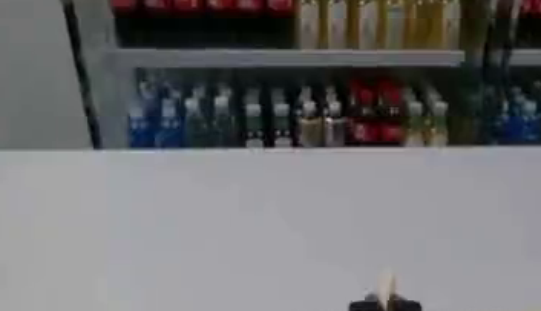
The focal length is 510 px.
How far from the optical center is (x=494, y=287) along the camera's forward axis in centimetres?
34.8

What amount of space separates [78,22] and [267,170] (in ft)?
2.682

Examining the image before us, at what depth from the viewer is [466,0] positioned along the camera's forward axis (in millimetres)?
1230

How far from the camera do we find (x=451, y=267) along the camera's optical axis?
1.219 ft

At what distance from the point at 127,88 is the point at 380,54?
66.3 cm

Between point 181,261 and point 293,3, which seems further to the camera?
point 293,3

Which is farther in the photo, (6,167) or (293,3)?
(293,3)

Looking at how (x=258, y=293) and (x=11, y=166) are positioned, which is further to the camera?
(x=11, y=166)

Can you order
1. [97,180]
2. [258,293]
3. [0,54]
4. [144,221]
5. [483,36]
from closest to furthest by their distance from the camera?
[258,293] → [144,221] → [97,180] → [483,36] → [0,54]

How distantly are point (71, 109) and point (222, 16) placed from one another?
959 mm

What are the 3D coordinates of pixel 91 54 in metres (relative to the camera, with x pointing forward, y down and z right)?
(1.232, -0.225, -0.395)

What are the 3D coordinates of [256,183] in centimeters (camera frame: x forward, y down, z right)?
(51.1, 2.8, -1.2)

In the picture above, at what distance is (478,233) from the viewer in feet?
1.347

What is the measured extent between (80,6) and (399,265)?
40.56 inches

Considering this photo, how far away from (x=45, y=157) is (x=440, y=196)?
1.368 feet

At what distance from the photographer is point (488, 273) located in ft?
1.191

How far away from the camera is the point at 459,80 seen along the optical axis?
1.326 m

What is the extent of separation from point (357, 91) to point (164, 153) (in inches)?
34.24

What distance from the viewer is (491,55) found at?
1185 mm

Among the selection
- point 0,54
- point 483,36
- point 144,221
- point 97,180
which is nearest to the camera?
point 144,221

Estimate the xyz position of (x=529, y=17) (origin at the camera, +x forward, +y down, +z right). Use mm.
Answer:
(1258, -366, 680)

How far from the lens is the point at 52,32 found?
6.195ft

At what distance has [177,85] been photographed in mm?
1519
